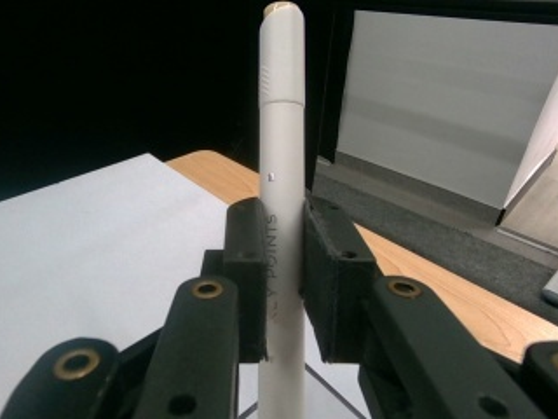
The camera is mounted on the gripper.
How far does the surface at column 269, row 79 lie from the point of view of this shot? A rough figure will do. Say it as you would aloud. Four inches
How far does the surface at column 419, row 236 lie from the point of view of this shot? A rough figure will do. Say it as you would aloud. Fifty-eight inches
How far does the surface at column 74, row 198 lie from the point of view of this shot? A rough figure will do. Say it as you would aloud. Sixteen inches
